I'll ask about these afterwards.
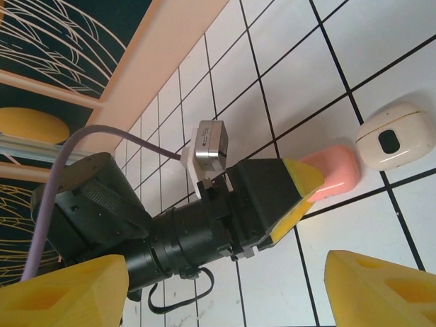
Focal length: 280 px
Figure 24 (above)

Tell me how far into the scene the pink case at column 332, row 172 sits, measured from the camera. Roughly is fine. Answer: 10 inches
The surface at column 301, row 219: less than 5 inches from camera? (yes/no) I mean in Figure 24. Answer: No
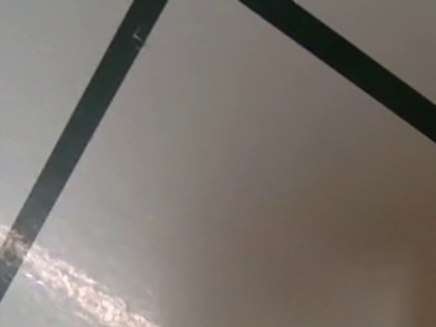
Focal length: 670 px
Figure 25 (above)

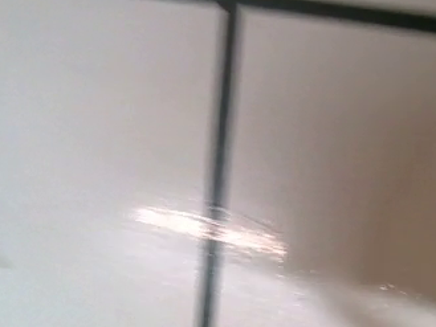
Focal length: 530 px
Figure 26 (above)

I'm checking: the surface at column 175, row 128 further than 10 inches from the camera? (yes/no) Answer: No
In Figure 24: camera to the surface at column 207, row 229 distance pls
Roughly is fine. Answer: 9 inches
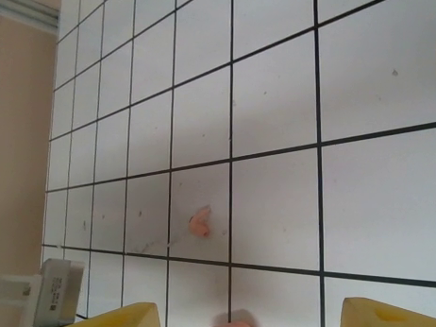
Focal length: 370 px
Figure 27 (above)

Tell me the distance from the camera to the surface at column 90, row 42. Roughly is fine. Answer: 26 inches
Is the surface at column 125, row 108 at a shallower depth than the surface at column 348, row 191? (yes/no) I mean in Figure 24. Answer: No
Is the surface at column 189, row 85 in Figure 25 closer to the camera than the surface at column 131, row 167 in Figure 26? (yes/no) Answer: Yes
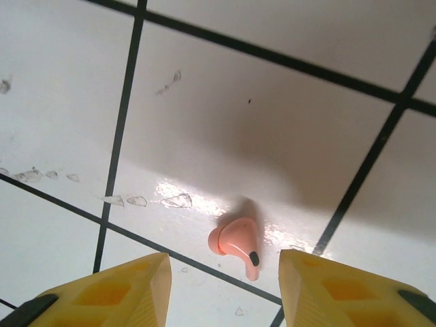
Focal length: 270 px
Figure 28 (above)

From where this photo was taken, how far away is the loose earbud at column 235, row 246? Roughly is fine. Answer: 4 inches
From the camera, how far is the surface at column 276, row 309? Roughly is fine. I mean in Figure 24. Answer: 11 inches
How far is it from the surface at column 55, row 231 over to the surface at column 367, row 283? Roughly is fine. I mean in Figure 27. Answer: 23 inches
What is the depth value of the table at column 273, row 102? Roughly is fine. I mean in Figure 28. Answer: 4 inches
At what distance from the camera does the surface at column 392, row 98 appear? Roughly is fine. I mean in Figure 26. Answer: 4 inches
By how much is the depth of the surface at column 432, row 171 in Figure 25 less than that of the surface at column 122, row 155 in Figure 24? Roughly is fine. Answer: 28 inches
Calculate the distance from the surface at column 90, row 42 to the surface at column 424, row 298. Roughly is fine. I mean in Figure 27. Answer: 25 inches
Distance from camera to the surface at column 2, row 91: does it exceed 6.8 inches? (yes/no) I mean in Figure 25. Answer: No
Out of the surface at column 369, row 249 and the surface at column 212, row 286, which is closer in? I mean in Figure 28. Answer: The surface at column 369, row 249
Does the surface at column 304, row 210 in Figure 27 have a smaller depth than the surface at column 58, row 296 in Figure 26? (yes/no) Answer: No
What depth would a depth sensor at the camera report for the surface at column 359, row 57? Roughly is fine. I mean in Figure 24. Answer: 11 inches
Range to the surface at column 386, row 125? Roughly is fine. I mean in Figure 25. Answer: 4 inches
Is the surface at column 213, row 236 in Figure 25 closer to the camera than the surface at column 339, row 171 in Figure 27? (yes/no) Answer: Yes
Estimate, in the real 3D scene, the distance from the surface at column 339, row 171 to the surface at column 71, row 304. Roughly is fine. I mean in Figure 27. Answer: 8 inches
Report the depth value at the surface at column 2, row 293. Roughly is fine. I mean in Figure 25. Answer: 4 inches
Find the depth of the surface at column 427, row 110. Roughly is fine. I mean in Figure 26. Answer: 4 inches
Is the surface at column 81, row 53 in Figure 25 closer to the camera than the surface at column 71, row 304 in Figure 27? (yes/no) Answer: Yes
